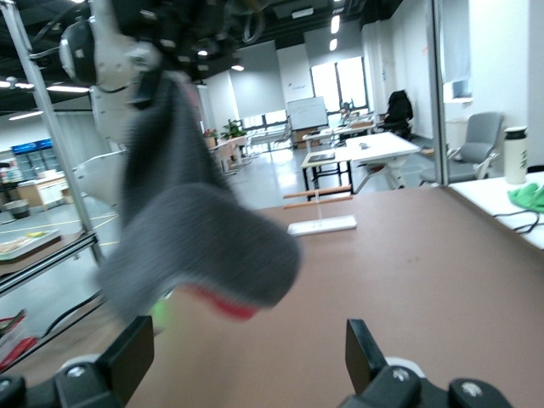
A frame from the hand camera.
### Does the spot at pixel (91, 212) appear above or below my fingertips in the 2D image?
above

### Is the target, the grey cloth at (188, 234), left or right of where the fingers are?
left

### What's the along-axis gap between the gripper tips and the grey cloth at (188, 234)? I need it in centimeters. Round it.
4

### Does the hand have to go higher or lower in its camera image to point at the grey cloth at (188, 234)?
up

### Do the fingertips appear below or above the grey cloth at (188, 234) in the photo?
below

